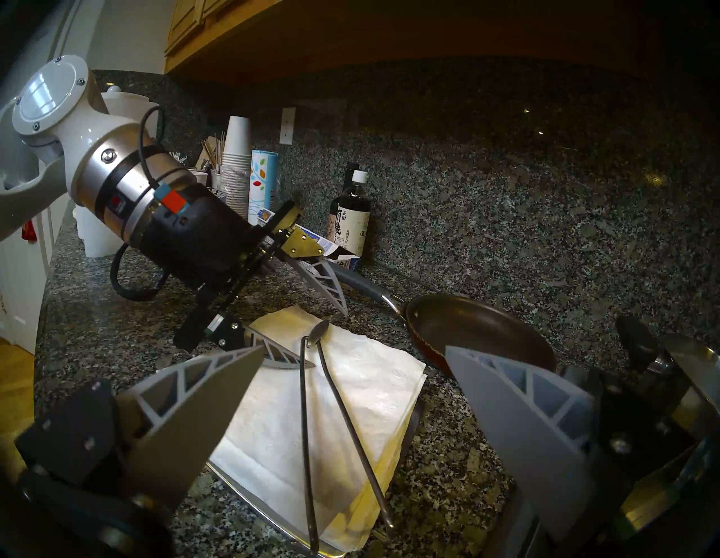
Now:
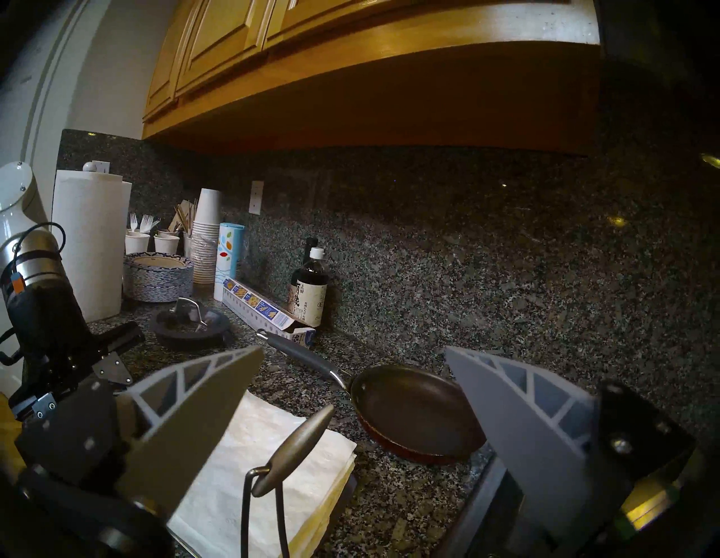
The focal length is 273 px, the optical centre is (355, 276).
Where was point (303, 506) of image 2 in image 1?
[379, 427]
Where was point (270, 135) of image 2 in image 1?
[305, 51]
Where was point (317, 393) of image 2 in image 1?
[366, 319]
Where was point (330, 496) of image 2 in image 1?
[406, 417]
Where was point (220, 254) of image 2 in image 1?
[253, 184]
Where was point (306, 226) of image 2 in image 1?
[344, 152]
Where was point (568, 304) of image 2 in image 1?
[638, 233]
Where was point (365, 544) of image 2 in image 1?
[439, 476]
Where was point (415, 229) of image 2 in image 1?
[473, 147]
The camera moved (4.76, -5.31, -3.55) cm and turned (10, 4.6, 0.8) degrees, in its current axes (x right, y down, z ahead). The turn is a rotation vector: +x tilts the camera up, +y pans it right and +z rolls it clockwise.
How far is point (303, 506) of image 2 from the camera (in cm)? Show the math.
Match in image 1: (379, 427)
Lens distortion: too large to triangulate
Estimated depth ≈ 20.1 cm
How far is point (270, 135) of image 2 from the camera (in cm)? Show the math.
Match in image 1: (305, 51)
Lens distortion: too large to triangulate
Estimated depth ≈ 67.5 cm
